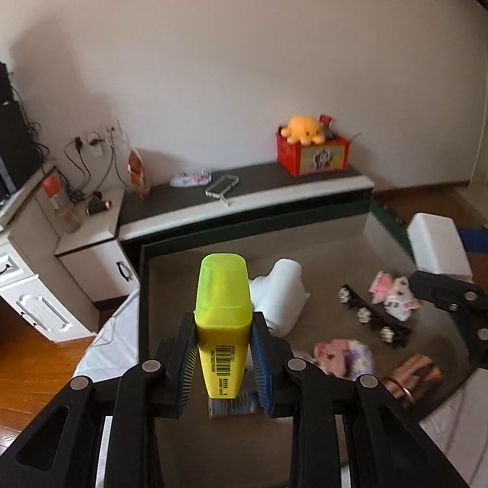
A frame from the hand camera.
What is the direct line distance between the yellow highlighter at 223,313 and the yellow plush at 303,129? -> 1029 millimetres
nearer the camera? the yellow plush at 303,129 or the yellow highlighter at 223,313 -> The yellow highlighter
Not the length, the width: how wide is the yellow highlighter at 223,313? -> 24 millimetres
